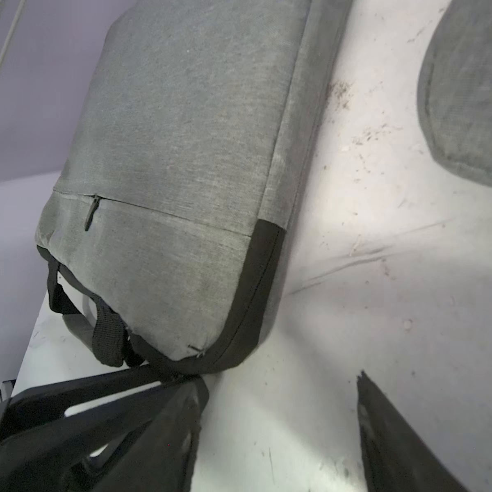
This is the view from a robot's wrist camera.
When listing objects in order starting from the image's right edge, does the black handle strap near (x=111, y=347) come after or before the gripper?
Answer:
after
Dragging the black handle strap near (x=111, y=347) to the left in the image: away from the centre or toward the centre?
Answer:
away from the centre
